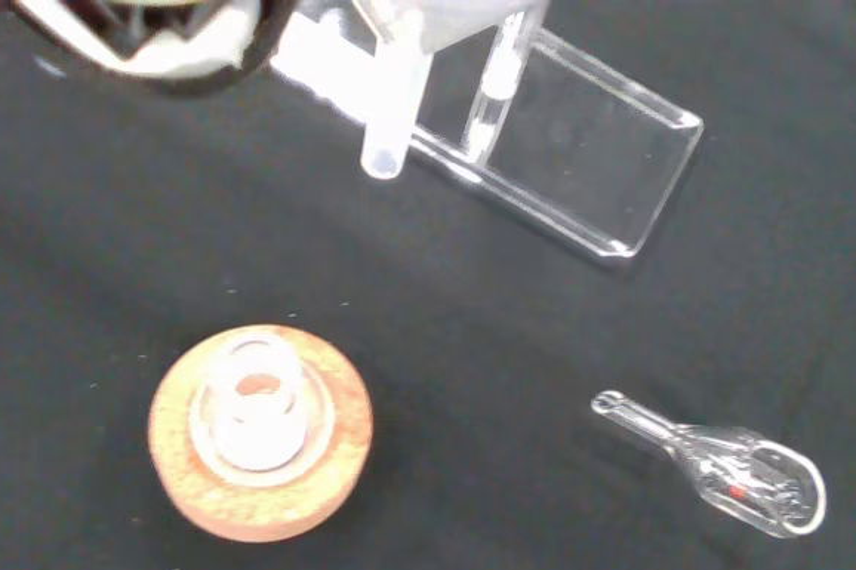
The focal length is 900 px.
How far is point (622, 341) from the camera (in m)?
0.42
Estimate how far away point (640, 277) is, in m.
0.43
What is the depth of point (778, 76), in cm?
50.4
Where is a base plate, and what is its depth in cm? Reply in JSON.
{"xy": [596, 150], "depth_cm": 45.6}
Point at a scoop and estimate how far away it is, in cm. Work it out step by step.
Position in the image: (729, 471)
Edge pixels: (592, 398), (824, 514)
Size in pixels = sqrt((824 - 592)^2 + (514 - 398)^2) = 259 px
True size: about 11.2 cm
Depth = focal length * true size / size in pixels = 900 * 11.2 / 259 = 38.9 cm
